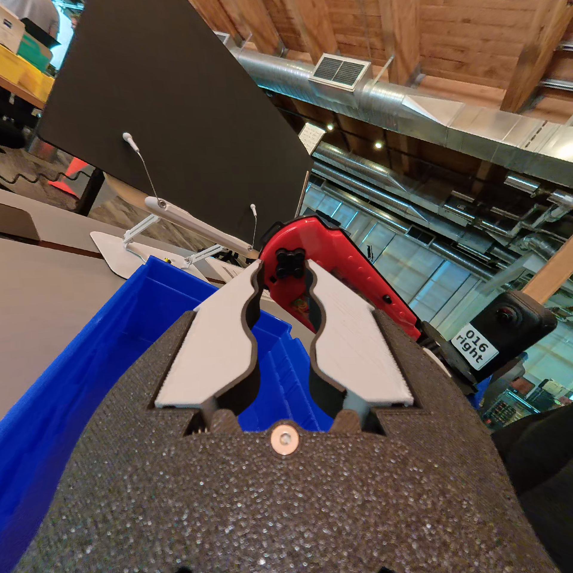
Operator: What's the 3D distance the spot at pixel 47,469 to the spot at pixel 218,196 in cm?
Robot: Approx. 40.5 cm.
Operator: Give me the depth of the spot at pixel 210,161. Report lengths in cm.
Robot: Approx. 41.8 cm.
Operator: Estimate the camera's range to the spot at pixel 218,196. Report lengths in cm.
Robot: Approx. 44.2 cm.
